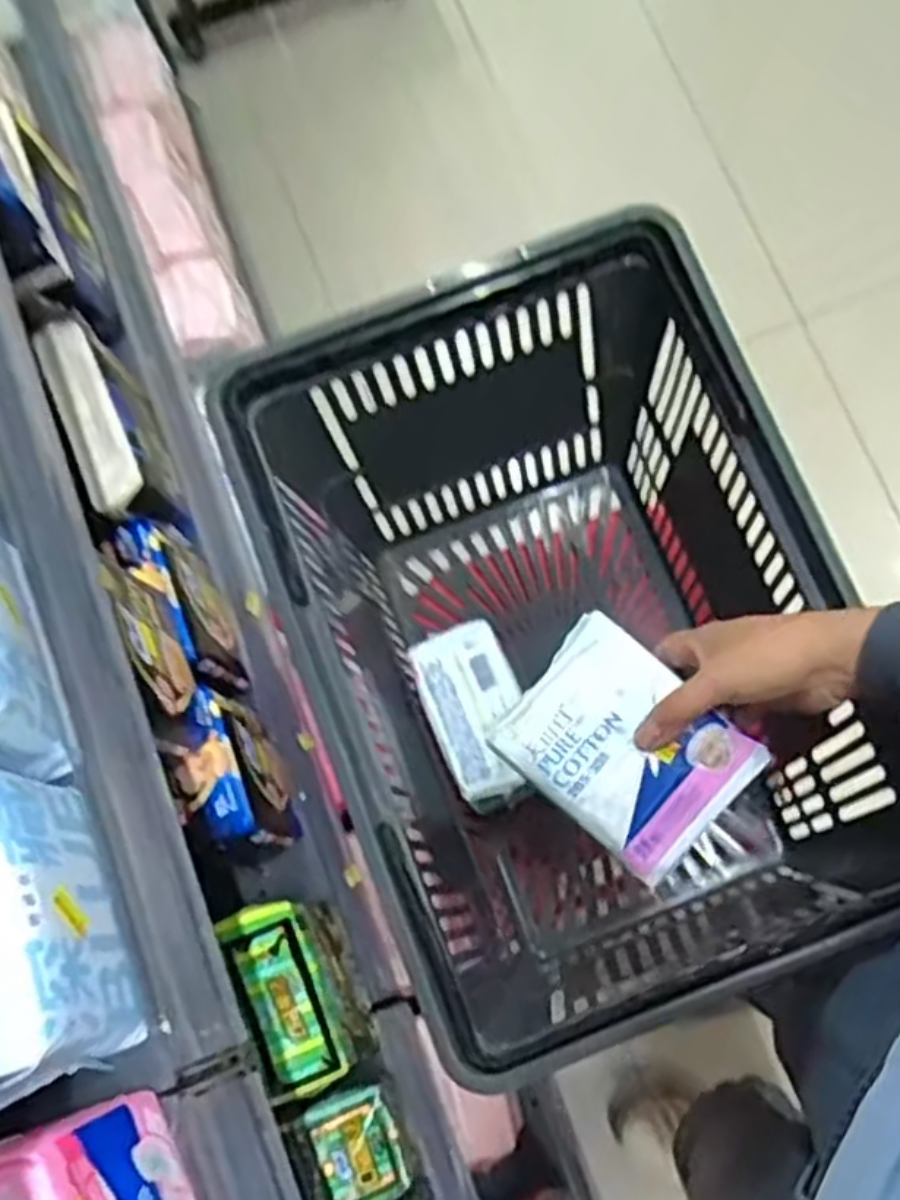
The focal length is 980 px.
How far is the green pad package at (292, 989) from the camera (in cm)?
67.3
